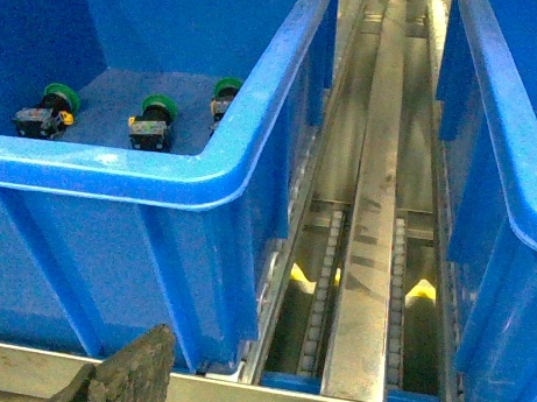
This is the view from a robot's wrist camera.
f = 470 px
Question: What is the depth value of the metal rail at column 364, row 297? Use centimeters.
Answer: About 32.9 cm.

Question: Q: lateral offset of the metal rail at column 364, row 297 from the end effector's fingertips. Use centimeters.
Answer: Maybe 2.1 cm to the right.

